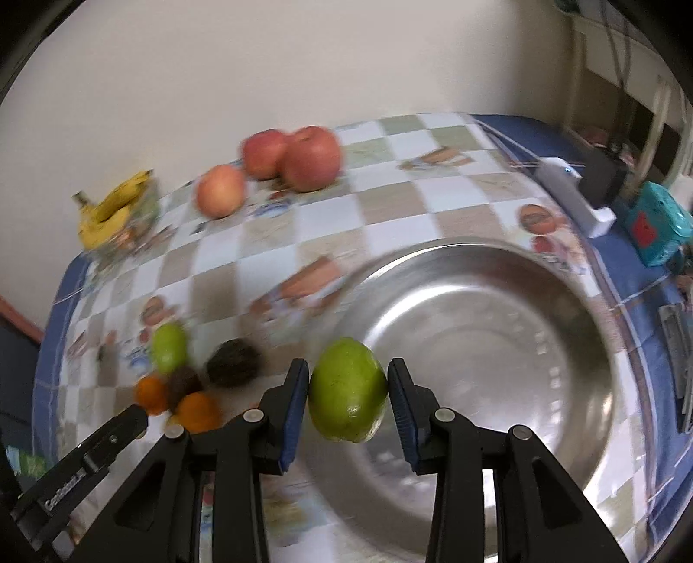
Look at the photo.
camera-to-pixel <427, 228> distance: 0.230 m
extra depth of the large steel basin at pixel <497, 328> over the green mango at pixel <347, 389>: 0.075 m
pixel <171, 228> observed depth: 0.344 m
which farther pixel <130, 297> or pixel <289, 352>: pixel <130, 297>
